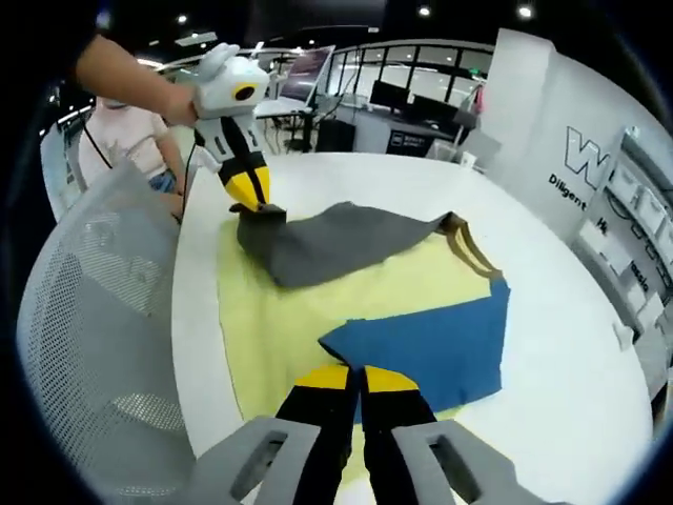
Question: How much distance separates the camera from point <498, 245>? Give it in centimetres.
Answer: 42.5 centimetres

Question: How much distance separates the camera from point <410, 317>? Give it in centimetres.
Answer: 25.1 centimetres

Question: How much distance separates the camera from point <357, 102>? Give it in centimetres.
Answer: 244.5 centimetres

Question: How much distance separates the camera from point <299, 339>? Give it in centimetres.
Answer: 21.0 centimetres

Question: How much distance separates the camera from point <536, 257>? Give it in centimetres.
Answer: 44.0 centimetres

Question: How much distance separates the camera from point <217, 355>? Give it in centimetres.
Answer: 17.8 centimetres

